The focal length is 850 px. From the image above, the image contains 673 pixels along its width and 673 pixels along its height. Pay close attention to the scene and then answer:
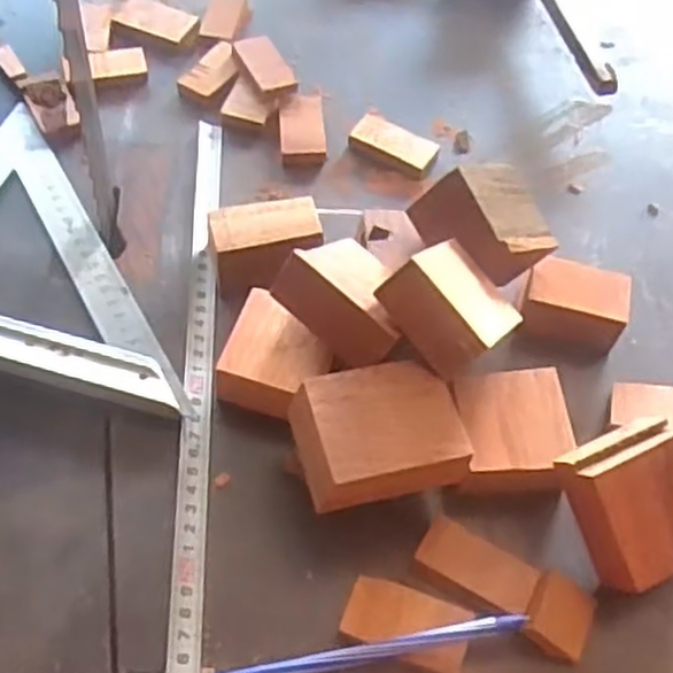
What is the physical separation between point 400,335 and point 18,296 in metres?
0.220

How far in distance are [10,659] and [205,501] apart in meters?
0.110

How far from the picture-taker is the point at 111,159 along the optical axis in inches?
21.19

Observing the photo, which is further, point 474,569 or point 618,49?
point 618,49

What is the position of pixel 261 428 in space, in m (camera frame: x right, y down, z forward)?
(-0.039, 0.048, 0.443)

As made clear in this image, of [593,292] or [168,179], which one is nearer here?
[593,292]

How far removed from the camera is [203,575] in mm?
390

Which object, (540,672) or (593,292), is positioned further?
(593,292)

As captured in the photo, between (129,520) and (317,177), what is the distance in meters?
0.250

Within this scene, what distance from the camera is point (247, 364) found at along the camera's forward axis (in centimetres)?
42.5

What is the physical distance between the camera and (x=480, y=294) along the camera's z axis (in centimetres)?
41.4

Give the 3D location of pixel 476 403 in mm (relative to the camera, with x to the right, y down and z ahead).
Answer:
(69, 33, 424)

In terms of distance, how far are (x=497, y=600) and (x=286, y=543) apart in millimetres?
101

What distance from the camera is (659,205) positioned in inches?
21.90

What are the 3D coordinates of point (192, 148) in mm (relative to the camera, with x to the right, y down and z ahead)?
(-92, -120, 546)

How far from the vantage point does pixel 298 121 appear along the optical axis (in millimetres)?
561

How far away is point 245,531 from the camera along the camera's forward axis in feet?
1.337

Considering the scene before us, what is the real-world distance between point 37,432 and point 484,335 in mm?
225

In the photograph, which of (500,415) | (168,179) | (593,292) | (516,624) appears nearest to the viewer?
(516,624)

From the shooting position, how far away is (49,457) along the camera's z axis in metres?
0.418

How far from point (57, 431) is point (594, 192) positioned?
1.181 feet

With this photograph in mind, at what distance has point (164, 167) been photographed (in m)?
0.536

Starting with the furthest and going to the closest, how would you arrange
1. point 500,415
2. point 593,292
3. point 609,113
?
point 609,113 > point 593,292 > point 500,415
